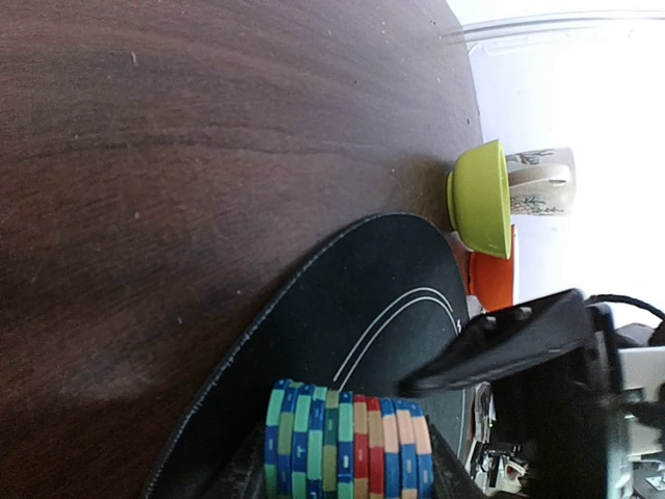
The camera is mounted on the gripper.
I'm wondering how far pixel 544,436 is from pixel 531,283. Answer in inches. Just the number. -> 24.7
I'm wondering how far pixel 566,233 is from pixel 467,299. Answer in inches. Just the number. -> 16.6
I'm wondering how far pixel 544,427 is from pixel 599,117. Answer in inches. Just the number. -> 25.8
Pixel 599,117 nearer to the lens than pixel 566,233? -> Yep
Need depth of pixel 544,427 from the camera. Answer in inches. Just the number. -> 5.2
